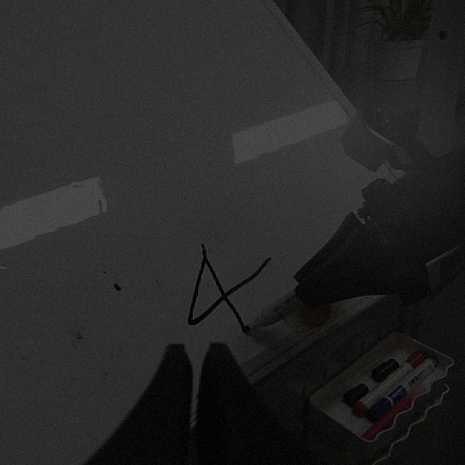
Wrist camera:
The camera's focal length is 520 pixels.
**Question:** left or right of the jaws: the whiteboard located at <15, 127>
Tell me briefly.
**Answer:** left

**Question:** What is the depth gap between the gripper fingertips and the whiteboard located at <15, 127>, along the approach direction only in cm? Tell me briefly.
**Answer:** 35.5 cm forward.

